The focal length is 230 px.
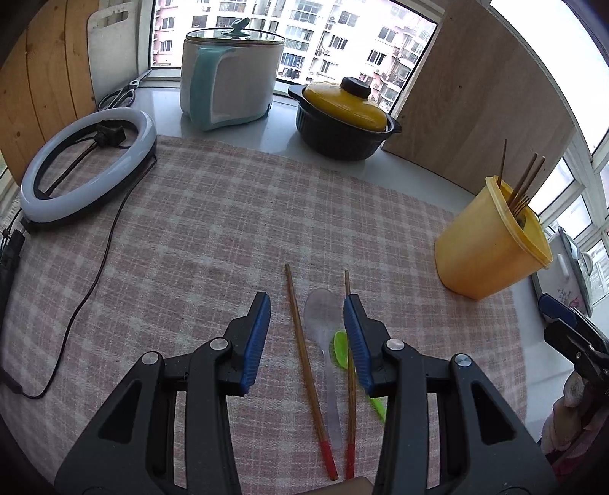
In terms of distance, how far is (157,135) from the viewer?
11.24 inches

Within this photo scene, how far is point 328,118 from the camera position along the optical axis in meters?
0.291

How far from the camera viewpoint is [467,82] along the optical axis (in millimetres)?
295

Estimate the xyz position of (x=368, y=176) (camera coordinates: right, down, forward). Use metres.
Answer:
(0.103, -0.105, 0.366)

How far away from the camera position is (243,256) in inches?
8.92

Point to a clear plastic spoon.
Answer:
(322, 316)

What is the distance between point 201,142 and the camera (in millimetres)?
299

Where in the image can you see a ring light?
(88,168)

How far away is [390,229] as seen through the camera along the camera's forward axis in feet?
1.013

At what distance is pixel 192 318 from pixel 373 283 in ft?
0.626

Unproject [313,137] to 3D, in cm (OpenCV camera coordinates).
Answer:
(1.2, -15.9, 33.6)

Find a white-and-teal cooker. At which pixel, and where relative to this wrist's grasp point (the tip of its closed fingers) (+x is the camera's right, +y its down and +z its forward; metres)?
(228,76), offset (-0.104, -0.258, 0.120)

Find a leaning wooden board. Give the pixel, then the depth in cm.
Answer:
(476, 95), 30.9 cm

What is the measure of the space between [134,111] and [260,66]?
0.717 feet

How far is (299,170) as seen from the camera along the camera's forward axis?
0.320 metres

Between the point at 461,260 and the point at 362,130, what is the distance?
21.9cm

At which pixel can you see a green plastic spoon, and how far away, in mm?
(341,348), 196 mm

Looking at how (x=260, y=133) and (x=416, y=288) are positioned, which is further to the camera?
(x=260, y=133)

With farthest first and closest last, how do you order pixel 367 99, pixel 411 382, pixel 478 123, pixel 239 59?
pixel 478 123
pixel 367 99
pixel 239 59
pixel 411 382

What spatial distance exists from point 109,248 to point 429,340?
1.216ft

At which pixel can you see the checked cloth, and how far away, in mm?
[190,248], 214 mm

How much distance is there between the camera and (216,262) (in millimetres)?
214

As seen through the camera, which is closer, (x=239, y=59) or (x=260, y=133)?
(x=239, y=59)
